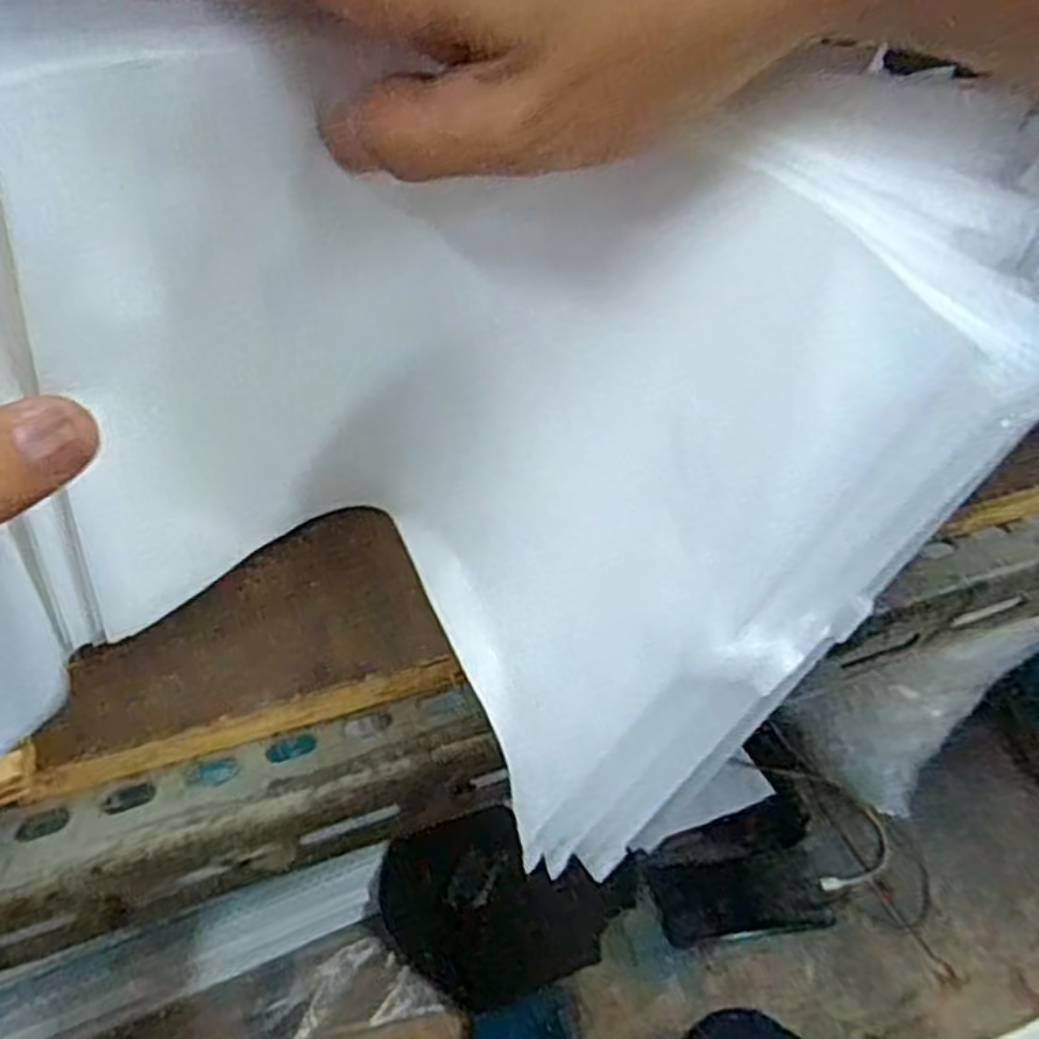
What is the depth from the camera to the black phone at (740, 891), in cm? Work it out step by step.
Edges: (655, 908), (821, 885)
Physical span across the view ≈ 16.1 cm
Apparent span = √((821 − 655)² + (908 − 885)²) = 168 px
Focal length ≈ 900 px
Depth = focal length × physical span ÷ apparent span = 900 × 16.1 ÷ 168 = 86.3 cm
